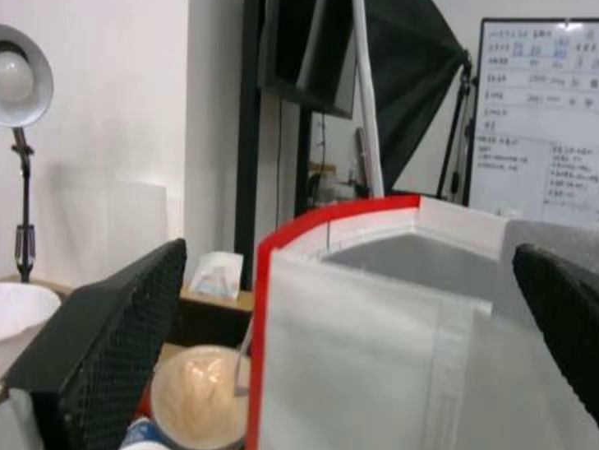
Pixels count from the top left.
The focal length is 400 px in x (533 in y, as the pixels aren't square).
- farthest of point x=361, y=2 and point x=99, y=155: point x=361, y=2
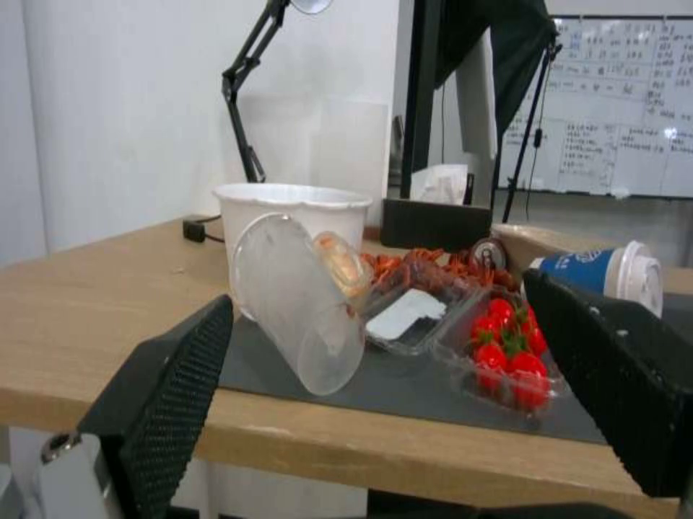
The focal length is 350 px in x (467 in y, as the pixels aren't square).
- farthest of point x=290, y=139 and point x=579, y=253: point x=290, y=139
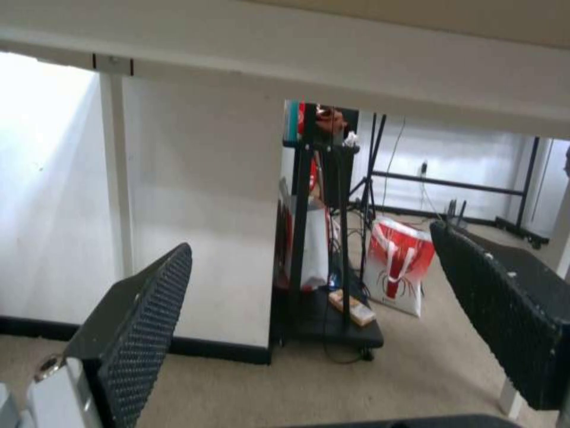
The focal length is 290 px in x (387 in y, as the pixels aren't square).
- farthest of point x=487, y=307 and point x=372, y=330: point x=372, y=330
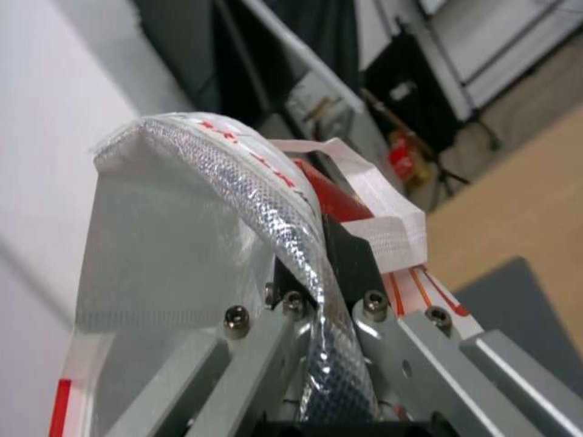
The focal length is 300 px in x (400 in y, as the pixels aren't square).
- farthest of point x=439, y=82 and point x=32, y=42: point x=439, y=82
